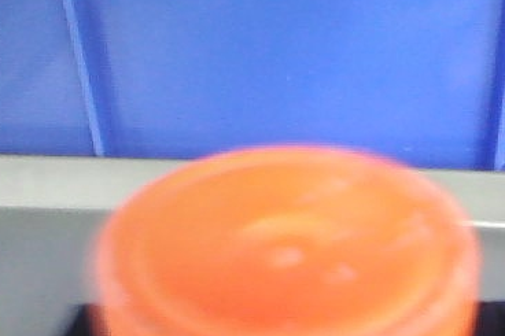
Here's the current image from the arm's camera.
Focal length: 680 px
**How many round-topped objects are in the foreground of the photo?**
There is one round-topped object in the foreground.

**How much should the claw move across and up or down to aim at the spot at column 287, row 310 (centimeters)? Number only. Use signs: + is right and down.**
(-0.1, -3.0)

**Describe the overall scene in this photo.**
A blurry, bright orange object with a round top fills the lower middle of the view, with dark shapes at the bottom on either side of it. Behind it are a grey surface, a pale horizontal strip and a blue panel with vertical ridges.

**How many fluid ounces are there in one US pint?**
There are 16 US fluid ounces in one US pint.

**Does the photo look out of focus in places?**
Yes, it does.

